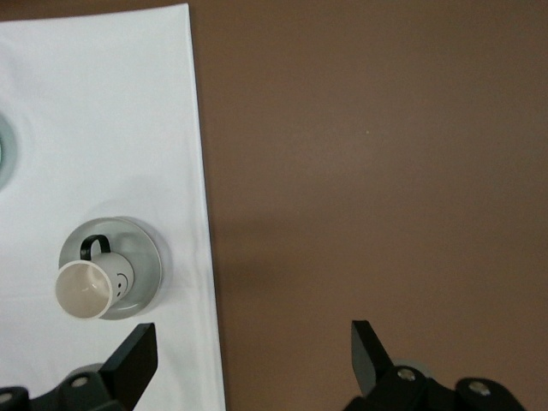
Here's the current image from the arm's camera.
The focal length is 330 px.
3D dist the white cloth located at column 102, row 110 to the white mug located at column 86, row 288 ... 318 millimetres
